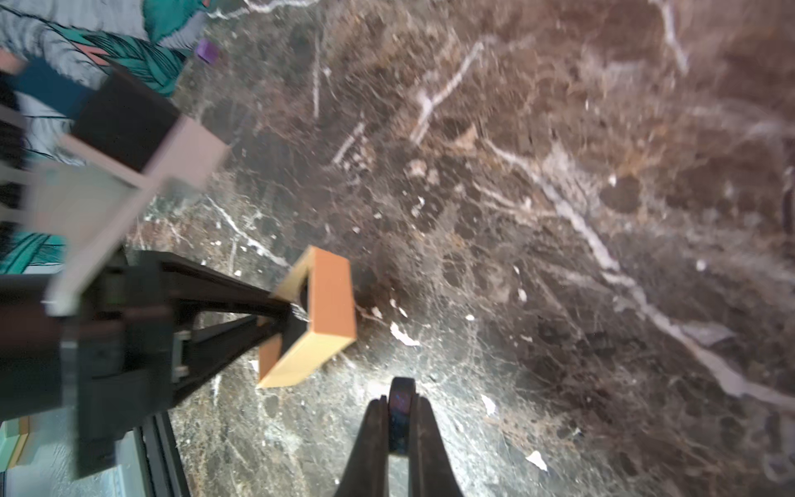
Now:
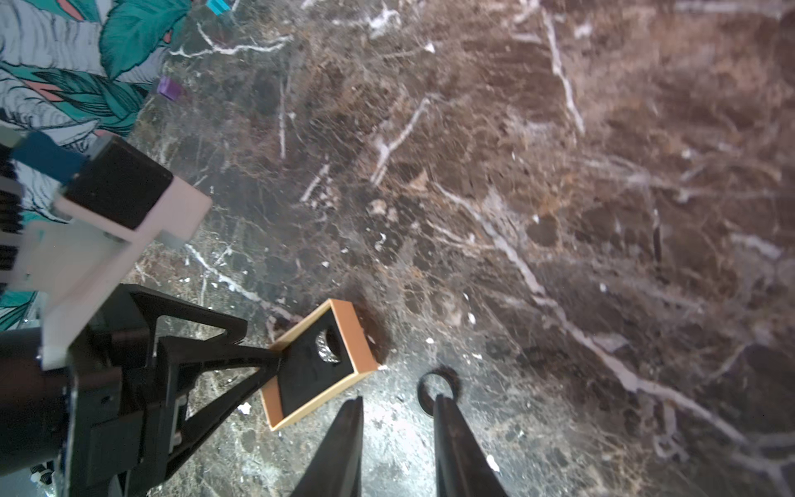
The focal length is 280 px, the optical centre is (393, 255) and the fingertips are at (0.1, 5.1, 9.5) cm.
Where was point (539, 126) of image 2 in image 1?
[624, 67]
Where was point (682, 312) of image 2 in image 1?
out of view
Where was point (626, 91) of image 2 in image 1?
[755, 15]
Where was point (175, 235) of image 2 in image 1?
[187, 183]
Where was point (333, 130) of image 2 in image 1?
[370, 85]
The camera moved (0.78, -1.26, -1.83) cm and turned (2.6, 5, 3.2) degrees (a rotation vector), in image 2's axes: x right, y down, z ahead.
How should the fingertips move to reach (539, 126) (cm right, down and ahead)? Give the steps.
Match in image 1: (624, 67)
Lens distortion: small
Without the rotation = (624, 67) rotated by (-2.6, -5, -3.2) degrees = (571, 85)
Shift in y = 85 - 126 = -41 px
Pixels from centre = 85 - 255 = -170 px
Depth = (focal length × move down - pixels from centre × move ahead) / shift = (280 × (-1.26) - (-170) × (-1.83)) / (-41) = (-352.8 - 311.1) / (-41) = -663.9 / (-41) = 16.2 cm
Right of the camera ≈ 8.5 cm
Down from the camera ≈ -7.0 cm
From the fingertips = (right, down, depth) - fingertips = (8.5, -7.0, 16.2) - (0.1, 5.1, 9.5) = (8.4, -12.1, 6.7) cm
Would closing now pinch that exact spot? no
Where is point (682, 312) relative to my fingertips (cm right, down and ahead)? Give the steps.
Match in image 1: out of view, so can't triangulate
Depth ≈ 12.6 cm
Right of the camera ≈ 13.1 cm
Down from the camera ≈ 2.4 cm
From the fingertips = (right, down, depth) - fingertips = (13.1, 2.4, 12.6) - (0.1, 5.1, 9.5) = (13.0, -2.7, 3.1) cm
Would closing now pinch that exact spot? no
